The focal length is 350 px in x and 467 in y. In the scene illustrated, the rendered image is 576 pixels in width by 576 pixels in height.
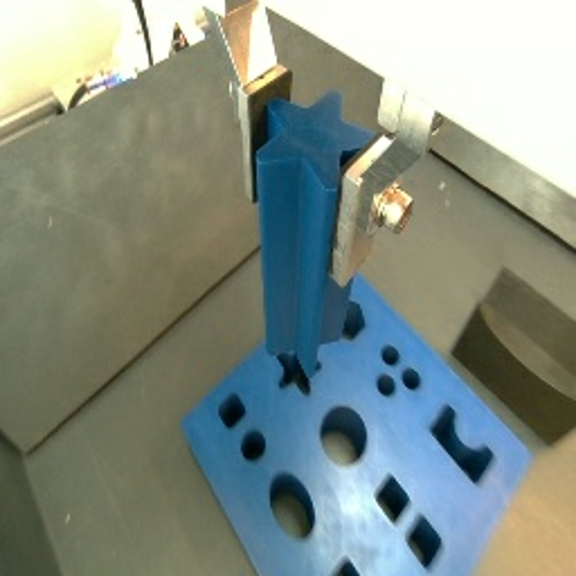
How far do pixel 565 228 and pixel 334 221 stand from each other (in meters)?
0.558

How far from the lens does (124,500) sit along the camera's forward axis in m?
0.349

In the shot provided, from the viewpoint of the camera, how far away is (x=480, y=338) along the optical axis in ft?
1.260

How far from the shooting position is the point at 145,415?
39.1cm

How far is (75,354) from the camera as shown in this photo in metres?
0.385

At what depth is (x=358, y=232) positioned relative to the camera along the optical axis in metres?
0.119

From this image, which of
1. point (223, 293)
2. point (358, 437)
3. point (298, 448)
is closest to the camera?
point (298, 448)

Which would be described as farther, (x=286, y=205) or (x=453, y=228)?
(x=453, y=228)

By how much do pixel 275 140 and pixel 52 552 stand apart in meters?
0.368

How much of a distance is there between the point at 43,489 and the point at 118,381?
104 millimetres

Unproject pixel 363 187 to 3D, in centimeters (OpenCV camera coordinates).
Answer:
(2.5, -2.3, 10.7)

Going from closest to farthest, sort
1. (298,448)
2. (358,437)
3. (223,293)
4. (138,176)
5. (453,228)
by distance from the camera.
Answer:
(298,448), (358,437), (138,176), (223,293), (453,228)

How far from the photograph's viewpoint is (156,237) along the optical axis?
426mm

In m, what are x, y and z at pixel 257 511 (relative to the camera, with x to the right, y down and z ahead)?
(-0.020, 0.141, 0.298)

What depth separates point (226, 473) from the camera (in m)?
0.312

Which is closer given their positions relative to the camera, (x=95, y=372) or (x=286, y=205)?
(x=286, y=205)

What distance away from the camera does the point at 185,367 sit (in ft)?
1.372

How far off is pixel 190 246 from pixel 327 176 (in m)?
0.358

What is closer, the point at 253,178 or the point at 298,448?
the point at 253,178

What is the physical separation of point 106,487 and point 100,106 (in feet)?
1.008

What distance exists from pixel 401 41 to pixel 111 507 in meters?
0.389

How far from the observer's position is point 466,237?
20.34 inches

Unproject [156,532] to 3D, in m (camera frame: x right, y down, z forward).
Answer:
(-0.120, 0.174, 0.336)
